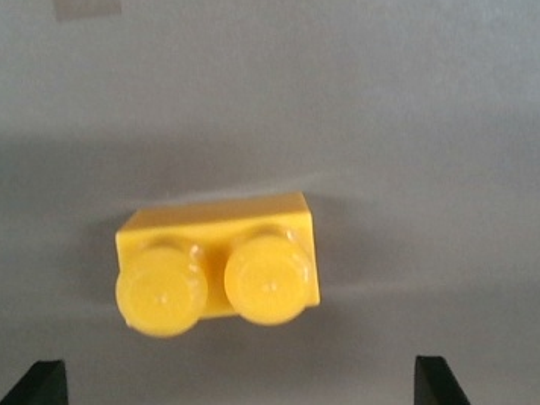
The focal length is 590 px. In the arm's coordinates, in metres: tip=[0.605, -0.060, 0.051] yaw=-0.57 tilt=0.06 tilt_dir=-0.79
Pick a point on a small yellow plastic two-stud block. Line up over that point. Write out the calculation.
Small yellow plastic two-stud block: at (240, 255)
Where the gripper would land: (243, 294)
Gap right in the picture ≈ 0.000 m
Gap up in the picture ≈ 0.028 m
Picture right, in the arm's axes = (cos(yaw), sin(yaw)) = (cos(-0.57), sin(-0.57)) = (0.842, -0.540)
Picture up, in the arm's axes = (-sin(yaw), cos(yaw)) = (0.540, 0.842)
Move = gap right × picture right + gap up × picture up = 0.000 × (0.842, -0.540) + 0.028 × (0.540, 0.842) = (0.015, 0.024) m
New position = tip + move = (0.605, -0.060) + (0.015, 0.024) = (0.620, -0.036) m
Length of the move = √(0.015² + 0.024²) = 0.028 m
Lined up already (within 0.02 m)? 0.028 ≥ 0.02, so no
